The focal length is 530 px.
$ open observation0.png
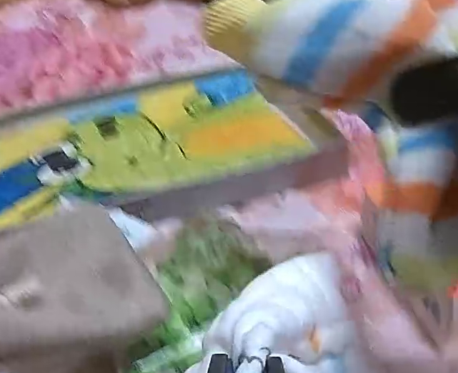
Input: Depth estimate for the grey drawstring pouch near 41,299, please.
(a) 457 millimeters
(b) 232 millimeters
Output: (b)
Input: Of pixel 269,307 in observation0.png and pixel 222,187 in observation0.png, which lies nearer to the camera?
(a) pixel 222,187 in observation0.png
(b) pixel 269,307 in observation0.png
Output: (b)
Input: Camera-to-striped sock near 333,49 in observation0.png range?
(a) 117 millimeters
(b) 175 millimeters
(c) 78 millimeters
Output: (b)
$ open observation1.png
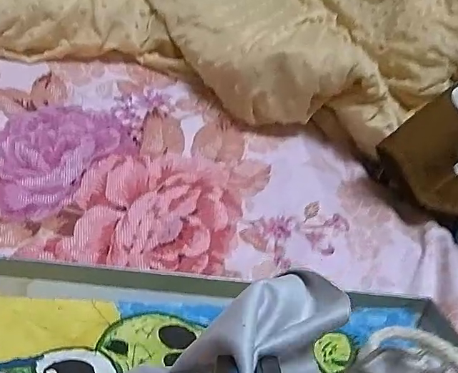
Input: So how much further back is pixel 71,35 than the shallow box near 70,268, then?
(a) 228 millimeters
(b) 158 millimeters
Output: (b)
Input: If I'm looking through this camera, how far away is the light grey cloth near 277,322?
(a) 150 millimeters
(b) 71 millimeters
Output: (a)
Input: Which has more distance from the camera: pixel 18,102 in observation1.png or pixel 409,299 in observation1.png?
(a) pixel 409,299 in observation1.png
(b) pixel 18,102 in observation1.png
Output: (b)
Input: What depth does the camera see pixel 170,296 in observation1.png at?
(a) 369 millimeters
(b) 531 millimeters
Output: (a)
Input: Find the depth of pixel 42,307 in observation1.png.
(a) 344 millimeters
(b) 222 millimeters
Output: (a)
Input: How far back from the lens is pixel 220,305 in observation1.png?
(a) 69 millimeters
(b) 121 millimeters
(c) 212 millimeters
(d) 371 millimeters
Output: (d)
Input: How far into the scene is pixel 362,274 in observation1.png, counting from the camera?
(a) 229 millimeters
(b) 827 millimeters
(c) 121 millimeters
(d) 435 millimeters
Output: (d)
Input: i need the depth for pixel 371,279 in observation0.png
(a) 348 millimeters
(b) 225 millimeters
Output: (a)
